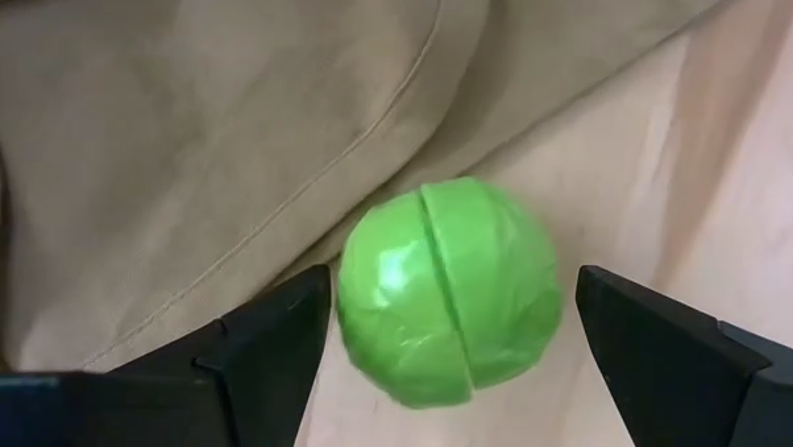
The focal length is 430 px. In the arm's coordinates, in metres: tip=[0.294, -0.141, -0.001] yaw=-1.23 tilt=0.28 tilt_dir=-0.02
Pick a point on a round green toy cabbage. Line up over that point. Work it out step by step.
Round green toy cabbage: pixel (449, 289)
Where the gripper would land: (463, 287)
Gap right in the image ~ -0.007 m
Gap up in the image ~ 0.005 m
Image right, in the arm's axes = (cos(yaw), sin(yaw)) = (cos(-1.23), sin(-1.23)) = (0.334, -0.942)
Image up, in the arm's axes = (-sin(yaw), cos(yaw)) = (0.942, 0.334)
Move = gap right * image right + gap up * image up = -0.007 * (0.334, -0.942) + 0.005 * (0.942, 0.334) = (0.002, 0.008) m
Goal = tip + move = (0.294, -0.141) + (0.002, 0.008) = (0.296, -0.133) m
Distance to move = sqrt(0.002**2 + 0.008**2) = 0.008 m
Lined up before moving (within 0.02 m)? 0.008 < 0.02, so yes
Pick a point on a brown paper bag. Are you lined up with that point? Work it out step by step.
Brown paper bag: pixel (198, 118)
Where the gripper would land: (463, 287)
Gap right in the image ~ -0.066 m
Gap up in the image ~ 0.044 m
Image right, in the arm's axes = (cos(yaw), sin(yaw)) = (cos(-1.23), sin(-1.23)) = (0.334, -0.942)
Image up, in the arm's axes = (-sin(yaw), cos(yaw)) = (0.942, 0.334)
Move = gap right * image right + gap up * image up = -0.066 * (0.334, -0.942) + 0.044 * (0.942, 0.334) = (0.019, 0.077) m
Goal = tip + move = (0.294, -0.141) + (0.019, 0.077) = (0.313, -0.064) m
Distance to move = sqrt(0.019**2 + 0.077**2) = 0.079 m
Lined up (within 0.02 m)? 0.079 >= 0.02, so no
